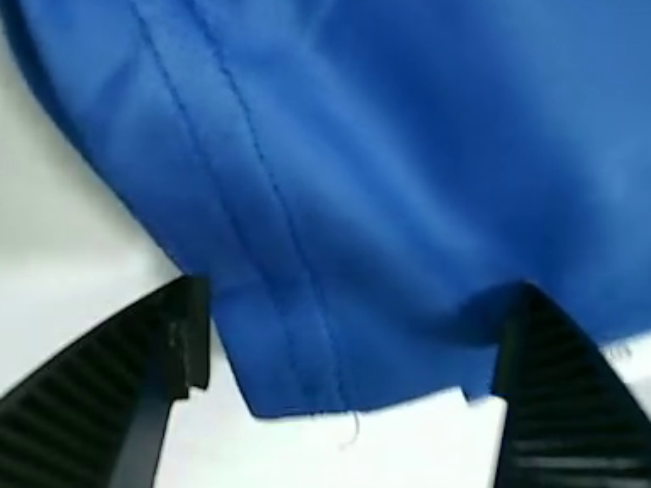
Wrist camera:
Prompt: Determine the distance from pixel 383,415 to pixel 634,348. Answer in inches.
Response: 2.1

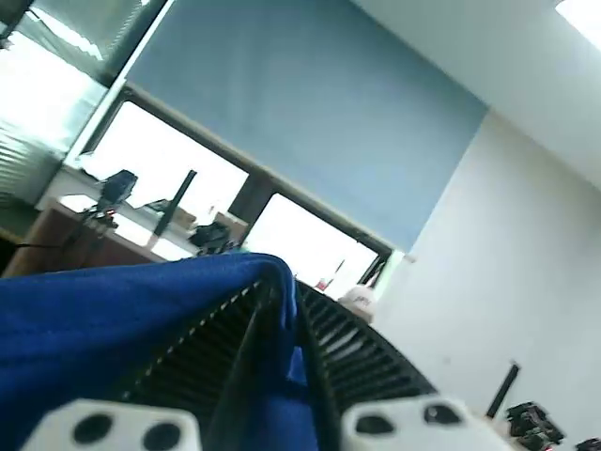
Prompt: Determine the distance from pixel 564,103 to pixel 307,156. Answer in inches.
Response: 62.8

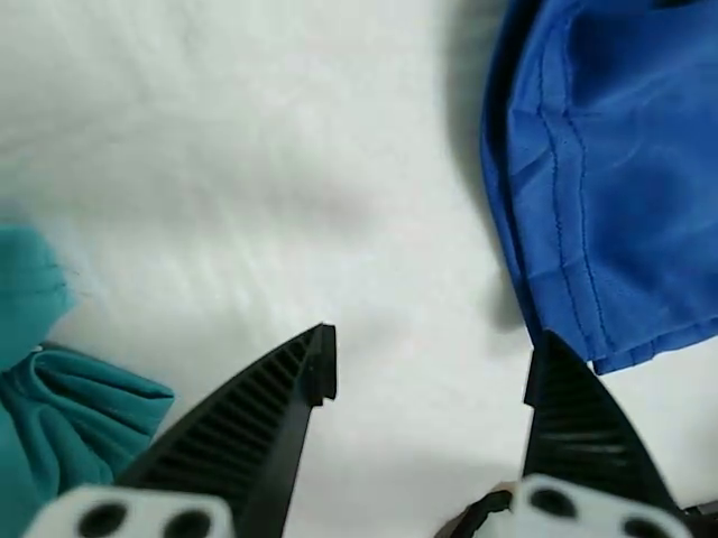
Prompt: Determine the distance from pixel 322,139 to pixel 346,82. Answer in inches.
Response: 0.6

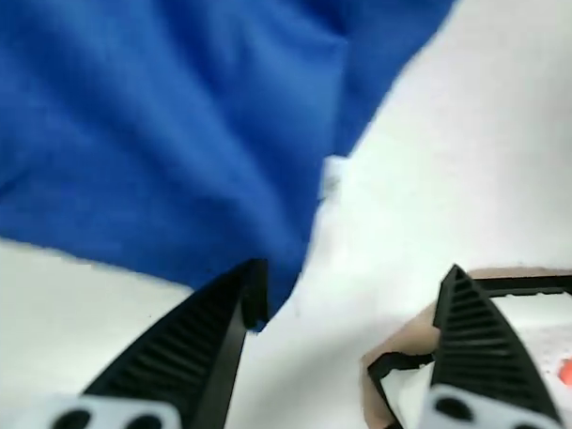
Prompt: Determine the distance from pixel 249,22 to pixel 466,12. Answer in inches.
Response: 2.5

